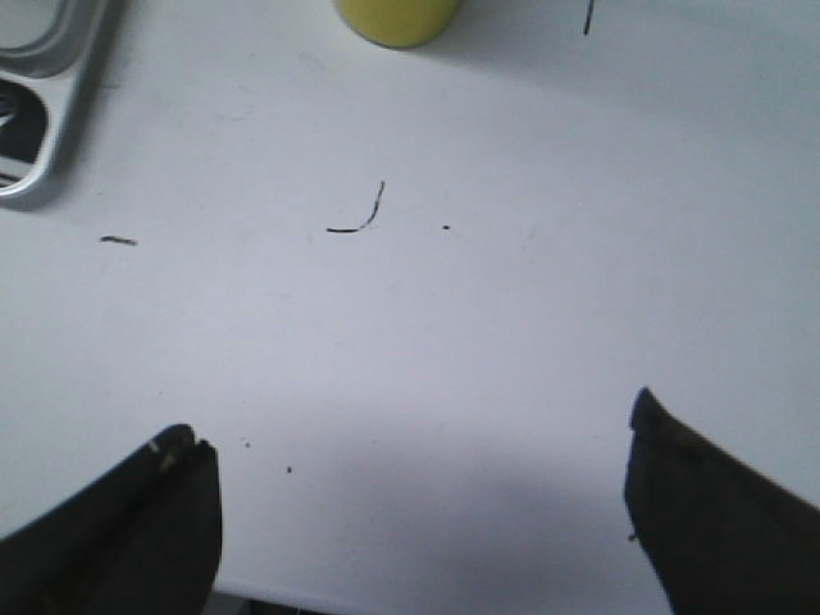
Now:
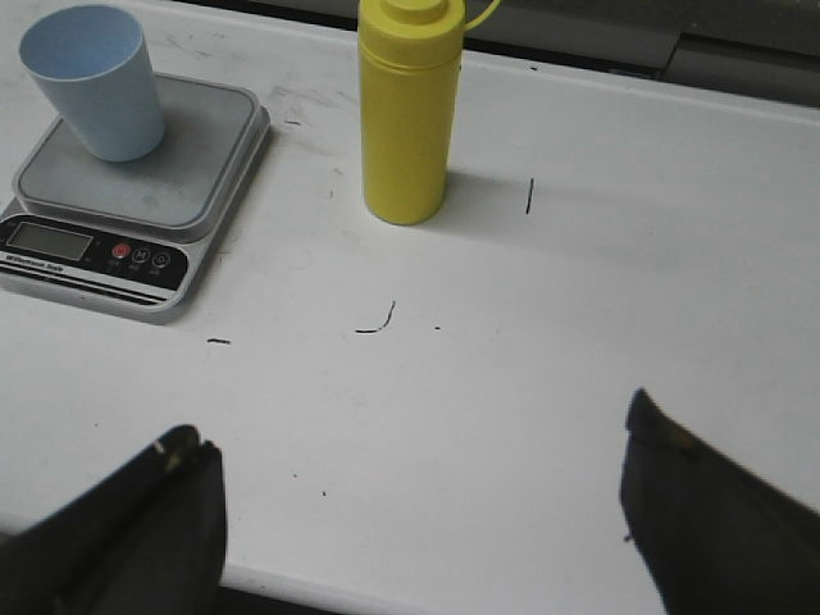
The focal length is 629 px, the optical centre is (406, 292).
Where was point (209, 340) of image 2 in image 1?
[103, 238]
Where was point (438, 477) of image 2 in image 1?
[441, 447]
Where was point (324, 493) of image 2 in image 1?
[290, 470]
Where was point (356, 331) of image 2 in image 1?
[328, 229]
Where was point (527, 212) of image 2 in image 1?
[585, 33]
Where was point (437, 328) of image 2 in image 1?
[446, 228]
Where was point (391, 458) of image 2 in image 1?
[378, 421]
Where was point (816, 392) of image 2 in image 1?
out of view
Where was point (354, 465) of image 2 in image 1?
[327, 433]
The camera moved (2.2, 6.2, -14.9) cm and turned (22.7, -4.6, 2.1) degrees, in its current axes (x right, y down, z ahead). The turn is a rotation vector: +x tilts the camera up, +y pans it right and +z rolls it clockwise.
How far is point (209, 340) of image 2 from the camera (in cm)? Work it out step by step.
In image 1: (103, 238)
Lens distortion: small
Without the rotation = (103, 238) rotated by (-22.7, 4.6, -2.1) degrees = (153, 502)
Shift in y = 502 − 340 = 162 px
Pixels from centre = 502 − 292 = 210 px
Depth = (focal length × move down − pixels from centre × move ahead) ÷ shift = (629 × 6.2 − 210 × (-14.9)) ÷ 162 = (3899.8 − (-3129)) ÷ 162 = 7028.8 ÷ 162 = 43.4 cm
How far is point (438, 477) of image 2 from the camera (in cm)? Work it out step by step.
In image 1: (441, 447)
Lens distortion: small
Without the rotation = (441, 447) rotated by (-22.7, 4.6, -2.1) degrees = (518, 759)
Shift in y = 759 − 477 = 282 px
Pixels from centre = 759 − 292 = 467 px
Depth = (focal length × move down − pixels from centre × move ahead) ÷ shift = (629 × 6.2 − 467 × (-14.9)) ÷ 282 = (3899.8 − (-6958.3)) ÷ 282 = 10858.1 ÷ 282 = 38.5 cm
